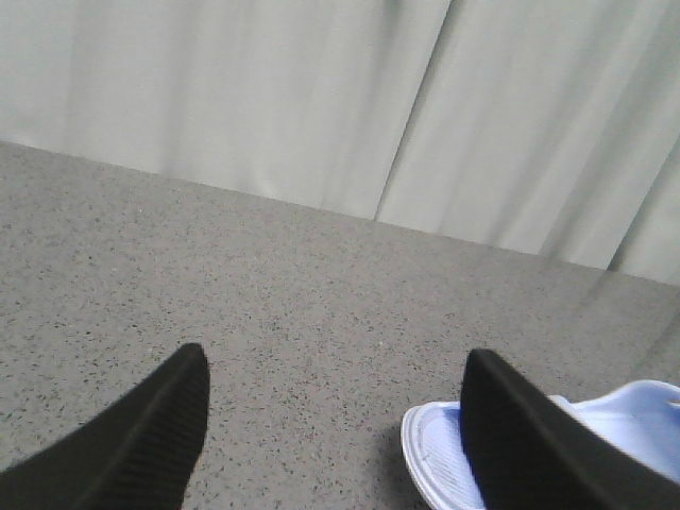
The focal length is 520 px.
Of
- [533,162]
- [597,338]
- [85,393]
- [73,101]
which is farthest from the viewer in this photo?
[533,162]

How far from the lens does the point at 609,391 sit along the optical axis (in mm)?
493

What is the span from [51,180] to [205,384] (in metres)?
0.465

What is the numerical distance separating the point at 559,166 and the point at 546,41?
0.157 metres

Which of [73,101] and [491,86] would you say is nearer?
[73,101]

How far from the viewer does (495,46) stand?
0.584 meters

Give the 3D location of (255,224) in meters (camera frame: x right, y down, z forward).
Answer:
(-0.089, -0.009, 0.549)

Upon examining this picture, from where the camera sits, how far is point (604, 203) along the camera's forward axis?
0.734m

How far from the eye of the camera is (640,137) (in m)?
0.694

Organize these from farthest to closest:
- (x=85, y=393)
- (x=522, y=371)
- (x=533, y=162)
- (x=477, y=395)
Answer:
1. (x=533, y=162)
2. (x=522, y=371)
3. (x=85, y=393)
4. (x=477, y=395)

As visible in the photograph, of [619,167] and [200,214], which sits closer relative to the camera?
[200,214]

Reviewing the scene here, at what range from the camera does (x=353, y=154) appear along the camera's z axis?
62.4cm

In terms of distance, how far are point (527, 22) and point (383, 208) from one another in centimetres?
27.0

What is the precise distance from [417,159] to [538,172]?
179mm

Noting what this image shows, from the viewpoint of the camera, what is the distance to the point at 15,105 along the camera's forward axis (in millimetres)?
510

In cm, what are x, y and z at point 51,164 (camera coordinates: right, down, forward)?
(-28.4, -6.8, 52.0)

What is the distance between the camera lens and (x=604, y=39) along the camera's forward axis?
62.2 centimetres

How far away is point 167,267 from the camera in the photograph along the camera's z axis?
1.430 ft

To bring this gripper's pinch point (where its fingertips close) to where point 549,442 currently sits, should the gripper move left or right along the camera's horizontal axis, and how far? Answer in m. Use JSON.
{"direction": "right", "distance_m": 0.031}

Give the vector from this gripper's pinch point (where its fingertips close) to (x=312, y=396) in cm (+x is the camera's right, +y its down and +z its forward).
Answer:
(-1.9, 7.9, 24.5)

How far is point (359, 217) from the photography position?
65.7 centimetres

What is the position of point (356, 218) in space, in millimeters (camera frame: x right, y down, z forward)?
(20, -19, 651)

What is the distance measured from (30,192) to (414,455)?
15.41 inches

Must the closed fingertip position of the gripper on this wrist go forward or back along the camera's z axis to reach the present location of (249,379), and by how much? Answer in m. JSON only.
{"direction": "forward", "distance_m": 0.240}

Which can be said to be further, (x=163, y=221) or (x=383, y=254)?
(x=383, y=254)

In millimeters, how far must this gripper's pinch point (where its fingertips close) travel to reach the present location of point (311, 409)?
250

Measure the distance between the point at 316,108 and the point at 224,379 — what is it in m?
0.335
